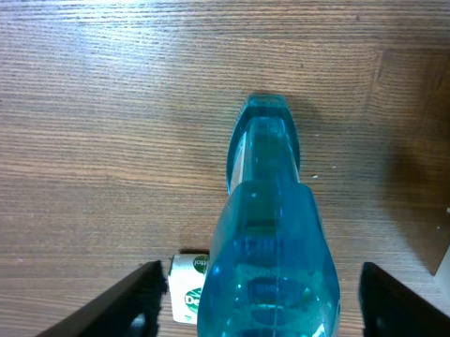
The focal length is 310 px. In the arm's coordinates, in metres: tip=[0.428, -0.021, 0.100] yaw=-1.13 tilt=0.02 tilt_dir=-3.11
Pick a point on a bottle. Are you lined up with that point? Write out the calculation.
Bottle: at (269, 296)
Spot straight below the gripper: (263, 142)
Offset right in the image ≈ 0.002 m
Offset up in the image ≈ 0.019 m, after correcting for the viewing angle (in raw pixels, the point is below the landing spot)
Image right, in the arm's axes = (cos(yaw), sin(yaw)) = (cos(-1.13), sin(-1.13)) = (0.427, -0.904)
Image up, in the arm's axes = (-sin(yaw), cos(yaw)) = (0.904, 0.427)
Move = offset right * image right + offset up * image up = 0.002 * (0.427, -0.904) + 0.019 * (0.904, 0.427) = (0.018, 0.006) m
Target = tip + move = (0.428, -0.021) + (0.018, 0.006) = (0.446, -0.015) m
Length of the move = sqrt(0.018^2 + 0.006^2) = 0.019 m
Lined up (within 0.02 m)? 0.019 < 0.02, so yes
